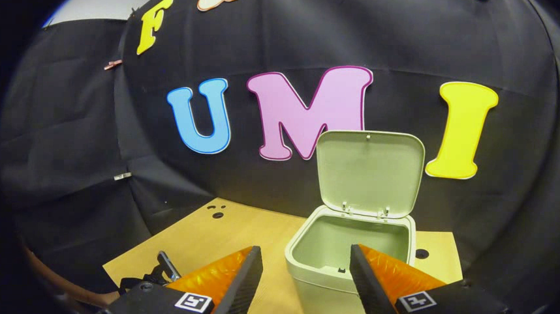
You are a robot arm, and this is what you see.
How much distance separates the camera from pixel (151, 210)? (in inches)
~39.9 inches.
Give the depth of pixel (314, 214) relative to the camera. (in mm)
~402 millimetres.
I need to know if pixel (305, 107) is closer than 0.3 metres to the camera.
No.
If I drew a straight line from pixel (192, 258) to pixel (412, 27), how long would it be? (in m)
~1.009 metres.
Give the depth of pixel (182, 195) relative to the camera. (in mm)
~1059 millimetres.
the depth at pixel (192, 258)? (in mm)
~617 millimetres.
